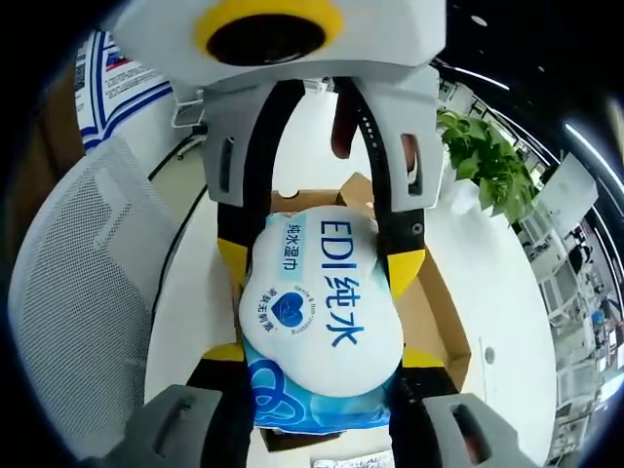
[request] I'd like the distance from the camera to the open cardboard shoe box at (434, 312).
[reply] 28.8 cm
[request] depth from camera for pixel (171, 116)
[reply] 122.0 cm
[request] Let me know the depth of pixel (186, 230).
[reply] 29.1 cm
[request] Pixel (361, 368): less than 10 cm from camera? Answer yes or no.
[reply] yes
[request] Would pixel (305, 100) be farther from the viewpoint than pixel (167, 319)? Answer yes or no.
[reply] yes
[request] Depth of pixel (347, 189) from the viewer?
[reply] 29.4 cm
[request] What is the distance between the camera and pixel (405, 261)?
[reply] 9.7 cm
